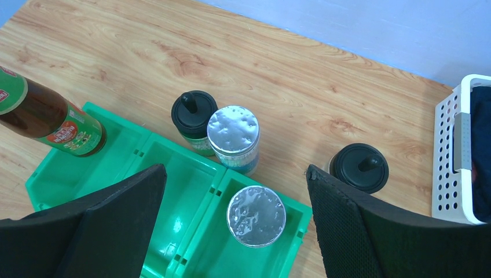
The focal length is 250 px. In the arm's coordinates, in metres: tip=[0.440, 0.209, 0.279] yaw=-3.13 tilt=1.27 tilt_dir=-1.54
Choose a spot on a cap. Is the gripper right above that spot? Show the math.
Cap: pixel (358, 166)
Spot straight below the gripper: (242, 198)
Error right in the image ≈ 0.133 m
Error up in the image ≈ 0.041 m
Image right, in the arm's axes = (cos(yaw), sin(yaw)) = (cos(-3.13), sin(-3.13)) = (-1.000, -0.012)
Image up, in the arm's axes = (-sin(yaw), cos(yaw)) = (0.012, -1.000)
Move = error right × image right + error up × image up = 0.133 × (-1.000, -0.012) + 0.041 × (0.012, -1.000) = (-0.133, -0.043) m
Goal = tip + move = (0.440, 0.209) + (-0.133, -0.043) = (0.307, 0.166) m
Distance to move = √((-0.133)² + (-0.043)²) = 0.140 m
Lined up (within 0.02 m)? 0.140 ≥ 0.02, so no
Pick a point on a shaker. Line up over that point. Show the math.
Shaker: pixel (195, 107)
Spot straight below the gripper: (242, 198)
Error right in the image ≈ -0.060 m
Error up in the image ≈ 0.116 m
Image right, in the arm's axes = (cos(yaw), sin(yaw)) = (cos(-3.13), sin(-3.13)) = (-1.000, -0.012)
Image up, in the arm's axes = (-sin(yaw), cos(yaw)) = (0.012, -1.000)
Move = error right × image right + error up × image up = -0.060 × (-1.000, -0.012) + 0.116 × (0.012, -1.000) = (0.061, -0.115) m
Goal = tip + move = (0.440, 0.209) + (0.061, -0.115) = (0.501, 0.094) m
Distance to move = √(0.061² + (-0.115)²) = 0.130 m
Lined up before moving (within 0.02 m)? 0.130 ≥ 0.02, so no
